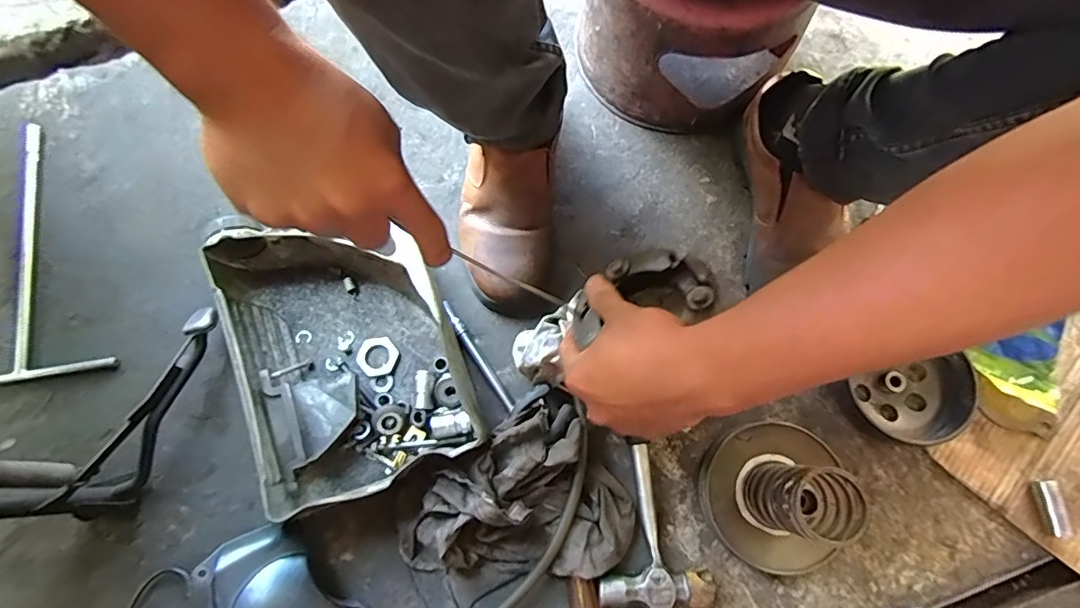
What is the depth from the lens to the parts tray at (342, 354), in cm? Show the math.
Opposite edges: (257, 223), (327, 505)
Actual size across the view: about 29.4 cm
Size in the image = sqrt((327 - 257)^2 + (505 - 223)^2) = 291 px
Focal length: about 510 px
Distance from the camera = focal length * actual size / size in the image = 510 * 29.4 / 291 = 51.5 cm
